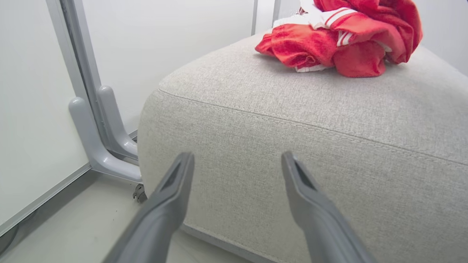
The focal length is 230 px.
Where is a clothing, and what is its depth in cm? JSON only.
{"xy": [348, 31], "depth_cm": 27.5}
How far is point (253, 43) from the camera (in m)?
0.47
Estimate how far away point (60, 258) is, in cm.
44.4
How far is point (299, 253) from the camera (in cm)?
32.0
